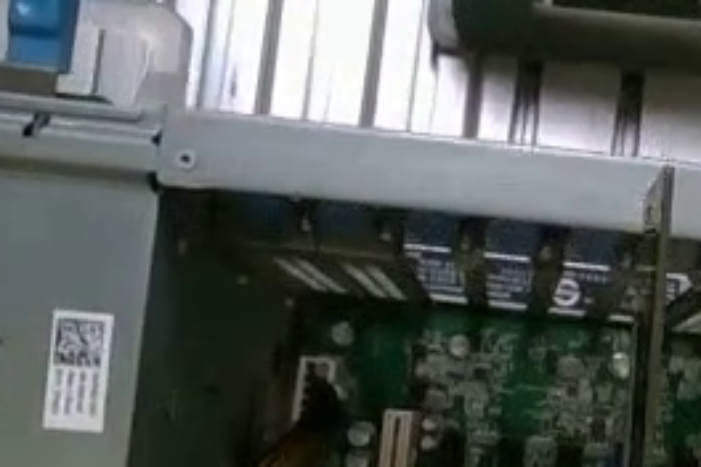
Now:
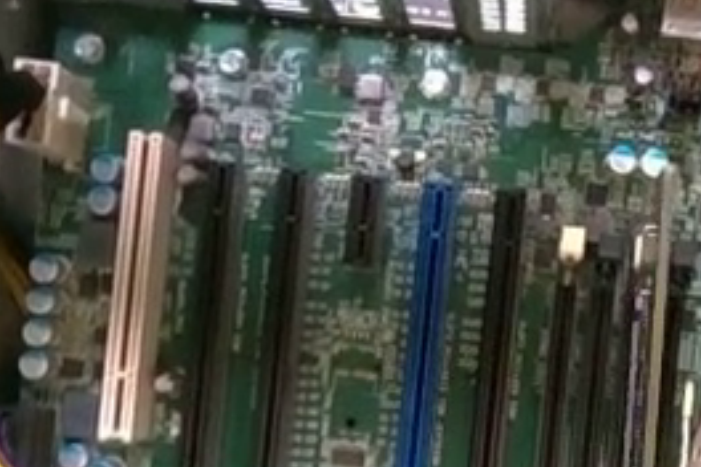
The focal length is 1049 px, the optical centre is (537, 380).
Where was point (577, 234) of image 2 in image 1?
out of view
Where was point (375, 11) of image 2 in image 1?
[581, 312]
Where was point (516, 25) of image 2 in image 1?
[695, 329]
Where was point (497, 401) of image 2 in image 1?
out of view
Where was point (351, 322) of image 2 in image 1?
out of view
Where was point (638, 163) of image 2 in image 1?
out of view
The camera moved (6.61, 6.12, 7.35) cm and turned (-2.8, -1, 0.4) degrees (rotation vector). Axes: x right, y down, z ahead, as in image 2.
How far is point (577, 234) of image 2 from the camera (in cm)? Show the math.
In image 1: out of view, so can't triangulate
Estimated depth ≈ 28.2 cm
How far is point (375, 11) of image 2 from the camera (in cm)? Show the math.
In image 1: (581, 312)
Lens distortion: small
With the camera's turn undone = (581, 312) rotated by (2.8, 1, -0.4) degrees = (599, 260)
Shift in y = 260 − 11 = 249 px
Pixels from centre = 260 − 380 = -120 px
Depth = (focal length × move down − pixels from centre × move ahead) / shift = (1049 × 6.12 − (-120) × 7.35) / 249 = (6419.88 − (-882)) / 249 = 7301.88 / 249 = 29.3 cm
